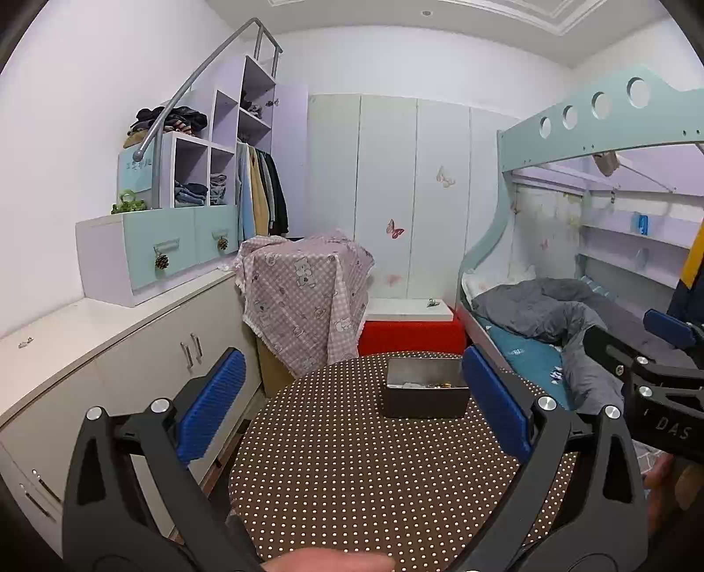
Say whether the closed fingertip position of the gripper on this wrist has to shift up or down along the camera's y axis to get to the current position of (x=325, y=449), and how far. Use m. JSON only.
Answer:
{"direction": "down", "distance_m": 0.222}

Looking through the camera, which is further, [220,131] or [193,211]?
[220,131]

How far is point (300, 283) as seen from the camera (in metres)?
1.185

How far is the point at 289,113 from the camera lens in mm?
1590

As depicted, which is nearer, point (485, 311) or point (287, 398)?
point (287, 398)

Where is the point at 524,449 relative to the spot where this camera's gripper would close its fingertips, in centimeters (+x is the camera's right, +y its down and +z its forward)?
(4.9, 1.6, -7.7)

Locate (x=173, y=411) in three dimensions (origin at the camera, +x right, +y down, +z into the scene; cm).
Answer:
(-5.7, 4.4, 6.3)

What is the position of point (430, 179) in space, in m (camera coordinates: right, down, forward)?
(0.525, -0.635, 1.727)

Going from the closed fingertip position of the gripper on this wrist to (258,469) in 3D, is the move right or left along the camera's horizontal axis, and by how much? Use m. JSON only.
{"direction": "left", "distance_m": 0.128}

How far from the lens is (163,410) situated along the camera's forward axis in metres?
0.062

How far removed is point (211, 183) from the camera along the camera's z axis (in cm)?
111.1

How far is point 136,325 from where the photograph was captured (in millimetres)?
543

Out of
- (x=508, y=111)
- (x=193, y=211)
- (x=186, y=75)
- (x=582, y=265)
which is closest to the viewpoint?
(x=193, y=211)

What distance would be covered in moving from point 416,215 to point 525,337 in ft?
3.465

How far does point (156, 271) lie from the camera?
2.413 feet

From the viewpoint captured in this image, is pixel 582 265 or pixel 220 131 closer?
pixel 220 131

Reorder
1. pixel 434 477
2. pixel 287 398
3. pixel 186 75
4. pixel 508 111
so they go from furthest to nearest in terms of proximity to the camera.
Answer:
pixel 508 111, pixel 186 75, pixel 287 398, pixel 434 477

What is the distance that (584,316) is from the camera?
83.9cm

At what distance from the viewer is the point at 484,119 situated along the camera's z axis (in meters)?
1.581

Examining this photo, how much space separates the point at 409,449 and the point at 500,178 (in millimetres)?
1887

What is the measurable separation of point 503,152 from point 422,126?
60.5 centimetres

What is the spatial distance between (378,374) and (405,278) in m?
1.414

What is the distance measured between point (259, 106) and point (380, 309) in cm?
163.2

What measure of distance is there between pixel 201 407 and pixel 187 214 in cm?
103.0

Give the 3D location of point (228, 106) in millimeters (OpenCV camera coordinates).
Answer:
(-663, -882, 1139)

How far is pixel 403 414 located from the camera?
1.299 feet

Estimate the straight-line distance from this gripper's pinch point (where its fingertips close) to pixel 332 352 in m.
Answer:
1.058
